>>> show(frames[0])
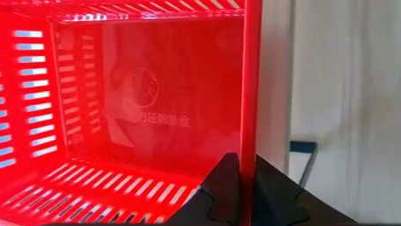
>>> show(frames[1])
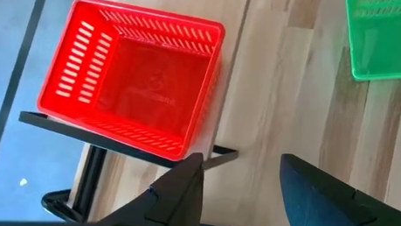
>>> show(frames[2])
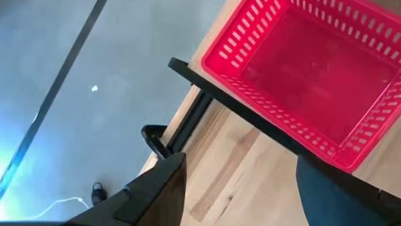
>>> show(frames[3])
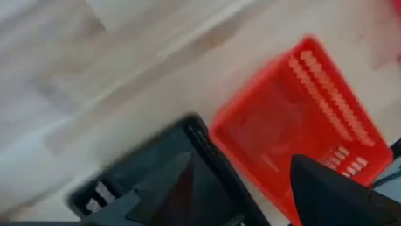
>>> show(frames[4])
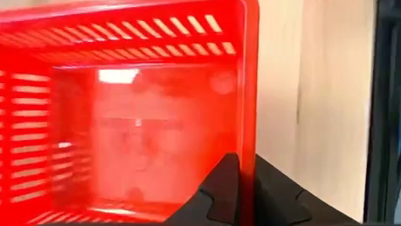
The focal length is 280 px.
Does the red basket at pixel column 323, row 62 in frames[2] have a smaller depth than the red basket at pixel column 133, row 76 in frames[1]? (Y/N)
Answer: Y
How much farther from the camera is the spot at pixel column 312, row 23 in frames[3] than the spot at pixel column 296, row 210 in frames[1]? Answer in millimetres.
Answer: 187 mm
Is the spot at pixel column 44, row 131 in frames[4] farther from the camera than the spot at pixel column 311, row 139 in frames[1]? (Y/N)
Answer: N
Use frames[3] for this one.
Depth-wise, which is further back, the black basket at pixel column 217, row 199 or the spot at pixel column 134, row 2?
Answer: the black basket at pixel column 217, row 199
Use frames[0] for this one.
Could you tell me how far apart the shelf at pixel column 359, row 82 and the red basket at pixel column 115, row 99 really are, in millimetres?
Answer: 208 mm
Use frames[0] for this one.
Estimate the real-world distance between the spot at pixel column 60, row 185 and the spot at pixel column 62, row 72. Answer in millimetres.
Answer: 75 mm
